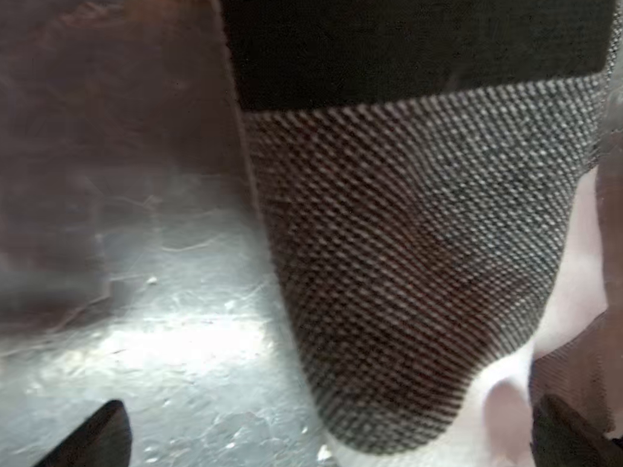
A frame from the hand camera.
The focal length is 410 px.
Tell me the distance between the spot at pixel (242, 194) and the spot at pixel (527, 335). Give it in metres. Close to 0.087 m.
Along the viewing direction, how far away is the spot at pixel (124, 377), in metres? Maybe 0.128 m.
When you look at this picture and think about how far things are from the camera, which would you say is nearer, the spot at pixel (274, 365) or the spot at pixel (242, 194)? The spot at pixel (242, 194) sits closer.
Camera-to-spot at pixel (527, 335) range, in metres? About 0.105 m from the camera.
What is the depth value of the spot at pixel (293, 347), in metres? The depth is 0.149 m.
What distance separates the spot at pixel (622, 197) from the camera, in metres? Around 0.206 m.
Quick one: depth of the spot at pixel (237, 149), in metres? About 0.120 m.
